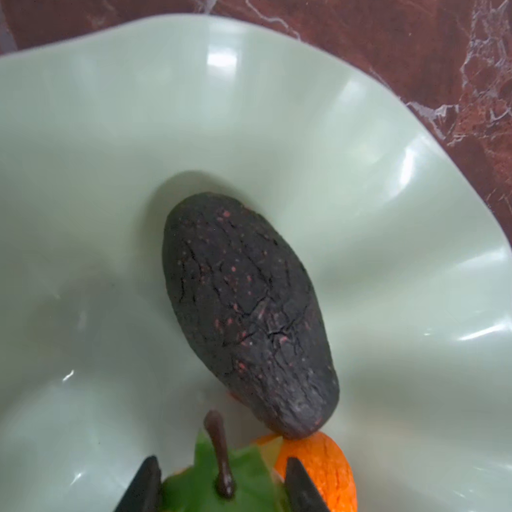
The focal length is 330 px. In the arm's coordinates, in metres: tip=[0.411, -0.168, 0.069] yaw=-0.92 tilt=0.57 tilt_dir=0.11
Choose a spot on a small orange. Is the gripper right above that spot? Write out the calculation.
Small orange: pixel (322, 458)
Going straight down, the gripper lands at: (221, 479)
Gap right in the image ≈ 0.044 m
Gap up in the image ≈ -0.007 m, ignoring height (the point only appears above the landing spot because of the viewpoint)
Image right, in the arm's axes = (cos(yaw), sin(yaw)) = (cos(-0.92), sin(-0.92)) = (0.606, -0.796)
Image up, in the arm's axes = (-sin(yaw), cos(yaw)) = (0.796, 0.606)
Move = gap right * image right + gap up * image up = 0.044 * (0.606, -0.796) + (-0.007) * (0.796, 0.606) = (0.021, -0.039) m
New position = tip + move = (0.411, -0.168) + (0.021, -0.039) = (0.432, -0.207) m
Length of the move = sqrt(0.021^2 + (-0.039)^2) = 0.044 m
Lined up (within 0.02 m)? 0.044 >= 0.02, so no
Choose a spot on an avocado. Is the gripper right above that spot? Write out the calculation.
Avocado: pixel (240, 289)
Going straight down, the gripper lands at: (221, 479)
Gap right in the image ≈ 0.007 m
Gap up in the image ≈ 0.051 m
Image right, in the arm's axes = (cos(yaw), sin(yaw)) = (cos(-0.92), sin(-0.92)) = (0.606, -0.796)
Image up, in the arm's axes = (-sin(yaw), cos(yaw)) = (0.796, 0.606)
Move = gap right * image right + gap up * image up = 0.007 * (0.606, -0.796) + 0.051 * (0.796, 0.606) = (0.045, 0.025) m
New position = tip + move = (0.411, -0.168) + (0.045, 0.025) = (0.456, -0.143) m
Length of the move = sqrt(0.045^2 + 0.025^2) = 0.051 m
Lined up (within 0.02 m)? 0.051 >= 0.02, so no
